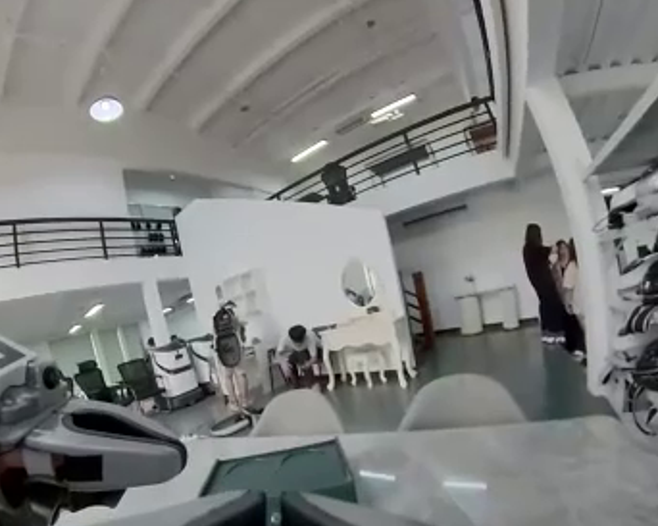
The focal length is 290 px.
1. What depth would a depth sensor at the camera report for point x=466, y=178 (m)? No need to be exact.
Roughly 4.7 m
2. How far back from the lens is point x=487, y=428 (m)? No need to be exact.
Roughly 0.5 m
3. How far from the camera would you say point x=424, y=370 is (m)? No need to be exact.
Roughly 3.6 m
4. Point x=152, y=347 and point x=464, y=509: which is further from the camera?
Point x=152, y=347
